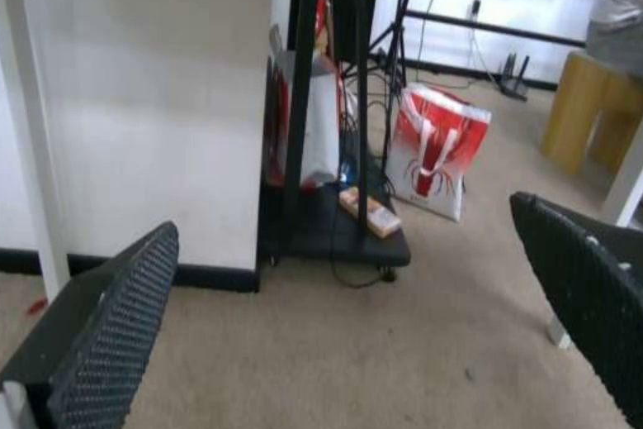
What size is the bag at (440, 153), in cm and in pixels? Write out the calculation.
Real size ~ 26.3 cm
Opposite edges: (392, 138), (469, 162)
Apparent size = sqrt((469 - 392)**2 + (162 - 138)**2) = 81 px
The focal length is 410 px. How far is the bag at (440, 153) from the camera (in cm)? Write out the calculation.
Depth = focal length * real size / apparent size = 410 * 26.3 / 81 = 133.1 cm
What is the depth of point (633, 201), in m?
0.867
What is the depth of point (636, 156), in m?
0.850
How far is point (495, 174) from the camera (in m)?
1.805
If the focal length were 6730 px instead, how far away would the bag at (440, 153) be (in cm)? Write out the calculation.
Depth = focal length * real size / apparent size = 6730 * 26.3 / 81 = 2185.2 cm
